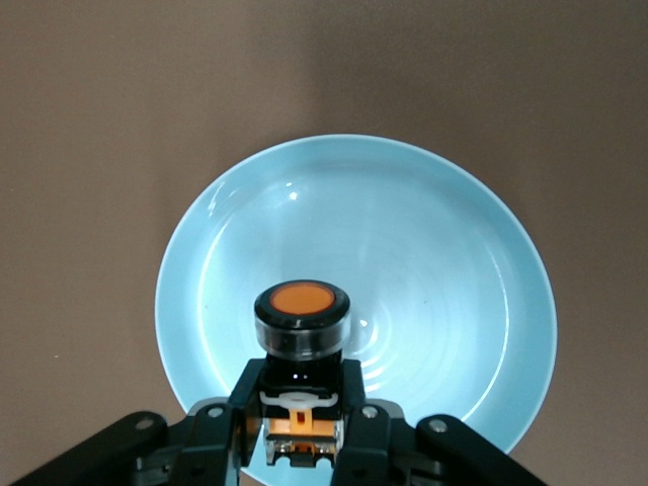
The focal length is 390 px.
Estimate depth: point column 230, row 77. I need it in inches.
Approximately 7.2 in
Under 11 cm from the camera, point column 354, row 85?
No
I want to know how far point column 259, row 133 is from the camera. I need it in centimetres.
Approximately 18.7 cm
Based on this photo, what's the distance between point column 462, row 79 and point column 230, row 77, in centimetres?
Approximately 10.5 cm
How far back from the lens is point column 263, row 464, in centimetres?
Approximately 20.7 cm
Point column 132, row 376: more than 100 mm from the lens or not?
Yes
